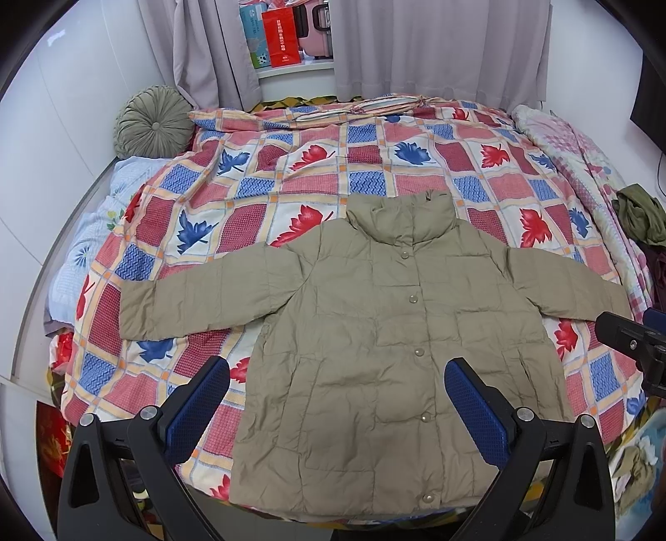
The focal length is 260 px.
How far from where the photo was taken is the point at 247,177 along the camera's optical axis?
0.647 metres

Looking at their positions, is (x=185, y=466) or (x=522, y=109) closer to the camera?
(x=185, y=466)

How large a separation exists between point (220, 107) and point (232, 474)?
1318mm

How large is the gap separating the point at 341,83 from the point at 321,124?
316 mm

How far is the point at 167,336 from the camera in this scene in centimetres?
44.9

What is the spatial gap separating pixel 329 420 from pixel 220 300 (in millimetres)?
297

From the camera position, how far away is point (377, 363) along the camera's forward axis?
0.370 meters

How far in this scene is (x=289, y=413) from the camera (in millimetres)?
347

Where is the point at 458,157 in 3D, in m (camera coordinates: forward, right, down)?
(0.662, 0.384, -0.392)

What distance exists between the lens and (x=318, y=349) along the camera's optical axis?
1.316ft

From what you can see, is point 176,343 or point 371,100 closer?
point 176,343

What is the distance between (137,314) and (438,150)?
3.099 ft

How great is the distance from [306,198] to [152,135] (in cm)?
73.8

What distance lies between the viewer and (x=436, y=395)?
33.6cm

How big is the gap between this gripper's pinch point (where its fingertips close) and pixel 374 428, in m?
0.258

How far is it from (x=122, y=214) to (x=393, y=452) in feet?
2.893

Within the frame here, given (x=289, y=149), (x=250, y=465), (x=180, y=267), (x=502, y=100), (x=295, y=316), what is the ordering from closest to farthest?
1. (x=250, y=465)
2. (x=295, y=316)
3. (x=180, y=267)
4. (x=289, y=149)
5. (x=502, y=100)

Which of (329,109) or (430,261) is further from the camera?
(329,109)

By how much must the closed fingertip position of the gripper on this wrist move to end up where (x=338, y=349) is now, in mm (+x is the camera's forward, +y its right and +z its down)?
(264, 6, 68)

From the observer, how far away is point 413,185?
24.50 inches

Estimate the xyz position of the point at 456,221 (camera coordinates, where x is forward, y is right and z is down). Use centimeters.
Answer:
(50.6, 26.5, -13.7)

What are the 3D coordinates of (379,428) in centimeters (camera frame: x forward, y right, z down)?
(31.7, 6.3, 20.3)

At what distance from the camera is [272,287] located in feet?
1.505

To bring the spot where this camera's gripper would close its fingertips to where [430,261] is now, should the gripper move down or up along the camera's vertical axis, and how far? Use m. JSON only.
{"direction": "up", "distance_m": 0.079}

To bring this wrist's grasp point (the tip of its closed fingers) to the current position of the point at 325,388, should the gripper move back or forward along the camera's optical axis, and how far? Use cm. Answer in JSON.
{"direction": "forward", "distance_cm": 23.3}

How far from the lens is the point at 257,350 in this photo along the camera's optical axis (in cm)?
41.0

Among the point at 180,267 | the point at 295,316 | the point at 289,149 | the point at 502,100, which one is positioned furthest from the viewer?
the point at 502,100
